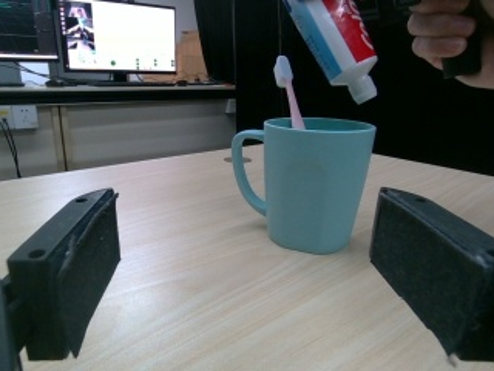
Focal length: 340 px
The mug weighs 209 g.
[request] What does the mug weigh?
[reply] The mug weighs 209 g.
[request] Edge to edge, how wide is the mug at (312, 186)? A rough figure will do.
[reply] 11cm.
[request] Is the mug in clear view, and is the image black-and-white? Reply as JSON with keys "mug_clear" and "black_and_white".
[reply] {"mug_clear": true, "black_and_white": false}
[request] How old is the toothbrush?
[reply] Can't tell from the photo.
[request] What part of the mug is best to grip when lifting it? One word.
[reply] Handle
